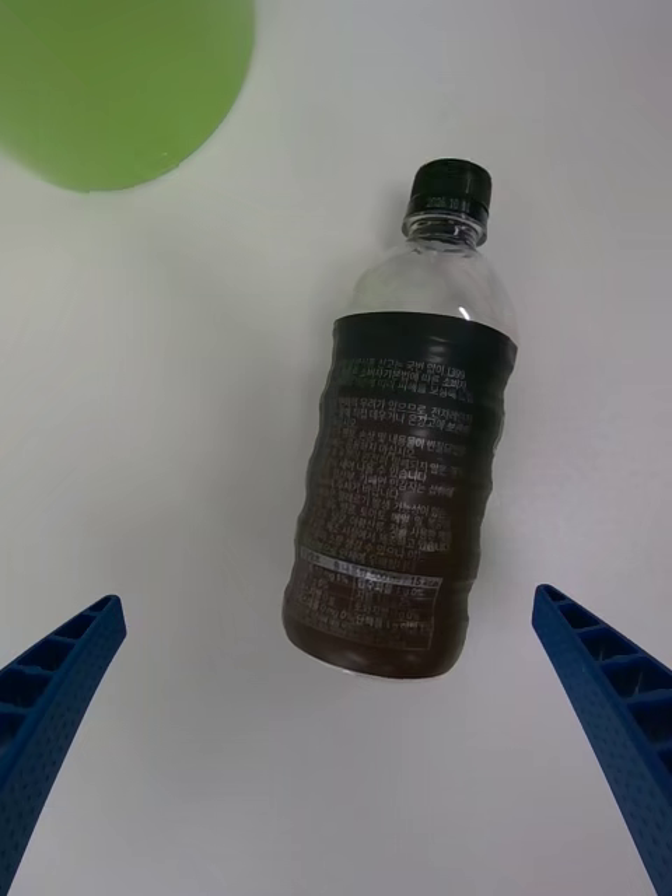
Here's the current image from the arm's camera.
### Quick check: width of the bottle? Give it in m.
Around 0.066 metres, I'd say.

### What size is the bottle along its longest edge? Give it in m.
It comes to about 0.183 metres.

